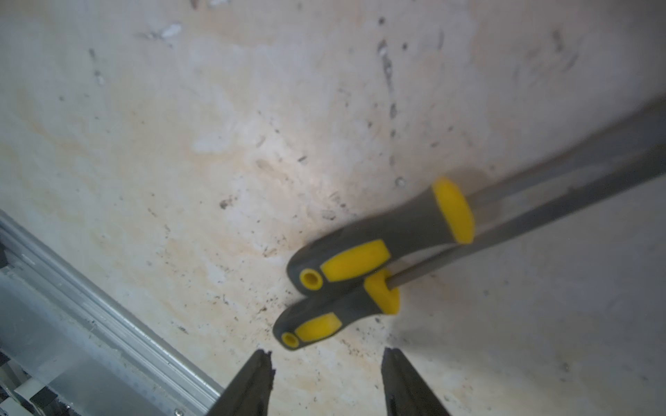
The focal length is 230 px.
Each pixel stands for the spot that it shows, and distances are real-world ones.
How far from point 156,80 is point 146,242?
0.087 meters

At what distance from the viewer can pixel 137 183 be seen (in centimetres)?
11.1

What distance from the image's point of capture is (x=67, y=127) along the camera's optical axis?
110 millimetres

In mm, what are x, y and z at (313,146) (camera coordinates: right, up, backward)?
(-5, 21, -74)

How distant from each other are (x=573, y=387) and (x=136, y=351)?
0.961 feet

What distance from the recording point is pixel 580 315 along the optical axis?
0.069 metres

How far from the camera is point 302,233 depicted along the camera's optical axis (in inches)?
3.55

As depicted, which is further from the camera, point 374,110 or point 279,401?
point 279,401

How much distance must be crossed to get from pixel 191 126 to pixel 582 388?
0.529 feet

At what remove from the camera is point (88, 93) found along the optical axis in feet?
0.315

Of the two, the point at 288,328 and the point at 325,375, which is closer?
the point at 288,328

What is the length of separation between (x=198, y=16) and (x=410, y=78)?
63 millimetres

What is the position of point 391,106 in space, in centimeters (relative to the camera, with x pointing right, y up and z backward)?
(1.7, 2.7, -6.2)

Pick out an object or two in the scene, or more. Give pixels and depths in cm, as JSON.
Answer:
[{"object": "metal rail", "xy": [90, 341], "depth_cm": 23.5}]

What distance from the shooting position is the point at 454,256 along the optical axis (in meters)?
0.073

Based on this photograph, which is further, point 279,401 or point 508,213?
point 279,401

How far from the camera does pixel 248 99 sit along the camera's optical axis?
74mm

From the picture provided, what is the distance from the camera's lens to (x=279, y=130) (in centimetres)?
7.5
